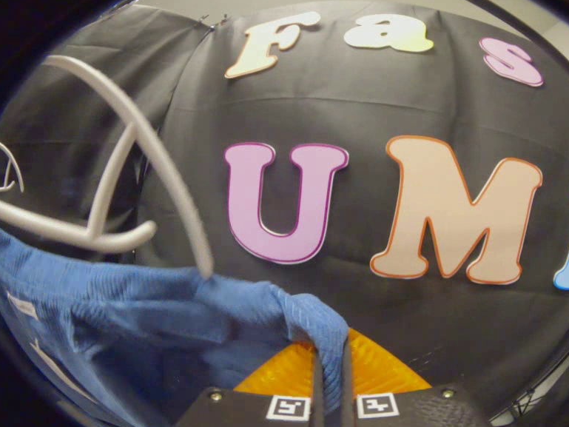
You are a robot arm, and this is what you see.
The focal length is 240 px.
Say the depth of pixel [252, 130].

53.7 cm or so.

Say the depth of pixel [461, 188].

34.4 cm or so.

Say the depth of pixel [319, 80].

48.7 cm or so.

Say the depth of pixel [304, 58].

51.1 cm or so.

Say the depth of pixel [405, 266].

39.9 cm or so.

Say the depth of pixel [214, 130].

58.9 cm or so.

